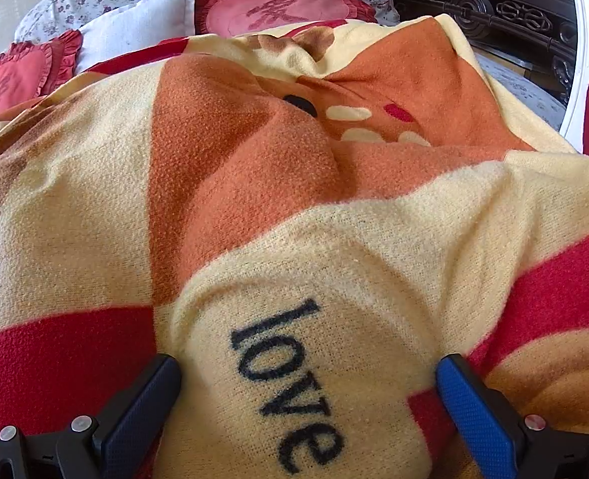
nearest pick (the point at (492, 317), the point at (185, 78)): The point at (492, 317)
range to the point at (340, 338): 8.5 cm
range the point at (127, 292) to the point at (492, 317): 13.5 cm
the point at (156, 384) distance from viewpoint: 7.9 cm
